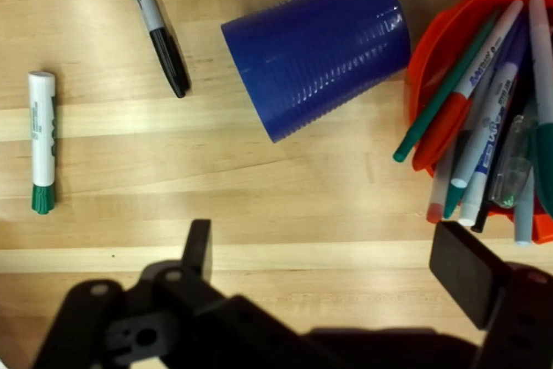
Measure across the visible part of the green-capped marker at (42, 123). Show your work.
Actual size ~ 11.8 cm
Opposite edges: (41, 71), (45, 214)
Size in the image = sqrt((45 - 41)**2 + (214 - 71)**2) = 143 px
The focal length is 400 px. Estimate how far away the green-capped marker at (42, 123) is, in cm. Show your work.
Distance = focal length * actual size / size in the image = 400 * 11.8 / 143 = 33.0 cm
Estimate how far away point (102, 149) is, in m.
0.334
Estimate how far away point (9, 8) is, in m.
0.301
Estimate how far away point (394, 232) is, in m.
0.335
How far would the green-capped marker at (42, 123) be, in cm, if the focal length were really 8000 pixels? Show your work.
Distance = focal length * actual size / size in the image = 8000 * 11.8 / 143 = 660.1 cm
